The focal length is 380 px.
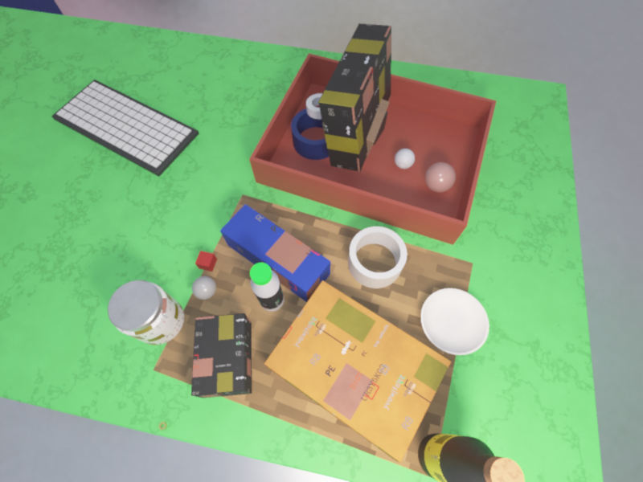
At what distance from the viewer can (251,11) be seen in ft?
6.907

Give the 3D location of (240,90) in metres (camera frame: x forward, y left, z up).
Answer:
(0.873, 0.185, 0.346)

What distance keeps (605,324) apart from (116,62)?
1.722m

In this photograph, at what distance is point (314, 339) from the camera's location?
0.572 m

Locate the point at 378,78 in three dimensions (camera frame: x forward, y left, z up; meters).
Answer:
(0.658, -0.099, 0.282)

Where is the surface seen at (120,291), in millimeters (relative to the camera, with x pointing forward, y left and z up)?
(558, 296, -74)

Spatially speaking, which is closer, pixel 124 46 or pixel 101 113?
pixel 101 113

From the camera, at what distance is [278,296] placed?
60.2 cm

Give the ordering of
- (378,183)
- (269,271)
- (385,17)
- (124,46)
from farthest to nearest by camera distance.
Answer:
(385,17) → (124,46) → (378,183) → (269,271)

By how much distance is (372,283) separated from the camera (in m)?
0.644

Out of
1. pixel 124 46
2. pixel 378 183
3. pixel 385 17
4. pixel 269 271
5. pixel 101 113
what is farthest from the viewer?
pixel 385 17

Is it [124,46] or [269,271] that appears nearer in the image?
[269,271]

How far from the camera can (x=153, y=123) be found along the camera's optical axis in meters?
0.810

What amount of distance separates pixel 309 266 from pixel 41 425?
3.935 ft

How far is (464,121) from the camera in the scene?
32.19 inches

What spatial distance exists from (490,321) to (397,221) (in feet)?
0.764

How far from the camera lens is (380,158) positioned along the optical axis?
0.784 metres

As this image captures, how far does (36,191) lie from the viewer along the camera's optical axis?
75.7cm

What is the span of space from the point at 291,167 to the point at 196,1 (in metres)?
1.937

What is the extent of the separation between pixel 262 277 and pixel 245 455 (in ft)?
0.868

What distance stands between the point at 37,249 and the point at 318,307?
53.9cm

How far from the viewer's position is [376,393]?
53.9 cm
